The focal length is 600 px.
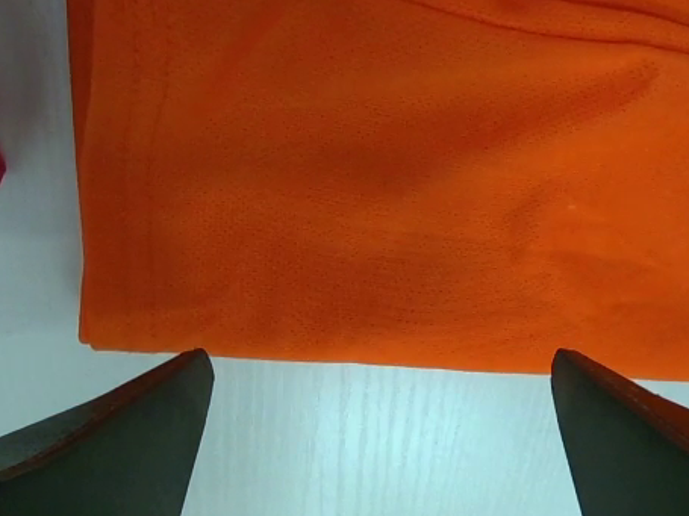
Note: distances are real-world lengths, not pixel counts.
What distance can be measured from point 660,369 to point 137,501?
0.178 metres

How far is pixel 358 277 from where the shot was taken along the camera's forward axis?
17.6 cm

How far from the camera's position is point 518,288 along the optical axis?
0.604 ft

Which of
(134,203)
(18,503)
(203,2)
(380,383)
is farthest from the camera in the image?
(380,383)

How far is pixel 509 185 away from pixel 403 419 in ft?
0.307

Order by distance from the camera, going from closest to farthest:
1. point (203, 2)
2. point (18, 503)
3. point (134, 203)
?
point (18, 503)
point (203, 2)
point (134, 203)

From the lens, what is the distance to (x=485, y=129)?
0.159 meters

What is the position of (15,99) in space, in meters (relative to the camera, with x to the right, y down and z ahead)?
(-0.079, -0.038, 0.150)

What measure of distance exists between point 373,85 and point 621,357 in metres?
0.127

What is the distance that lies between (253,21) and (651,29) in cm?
9.9

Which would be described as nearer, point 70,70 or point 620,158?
point 70,70

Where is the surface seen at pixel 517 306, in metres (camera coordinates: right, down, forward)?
(0.054, 0.016, 0.186)

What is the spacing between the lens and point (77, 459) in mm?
87

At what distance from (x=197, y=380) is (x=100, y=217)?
0.052m

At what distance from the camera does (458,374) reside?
204 mm

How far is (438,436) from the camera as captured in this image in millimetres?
217

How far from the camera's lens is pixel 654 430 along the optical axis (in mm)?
88

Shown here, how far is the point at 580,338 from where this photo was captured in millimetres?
194

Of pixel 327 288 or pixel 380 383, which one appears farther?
pixel 380 383

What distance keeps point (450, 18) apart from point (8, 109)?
0.109m

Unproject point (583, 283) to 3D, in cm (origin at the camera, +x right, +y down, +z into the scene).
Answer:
(7.6, 0.9, 18.6)

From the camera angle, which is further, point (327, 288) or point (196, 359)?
point (327, 288)

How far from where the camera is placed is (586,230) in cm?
17.8
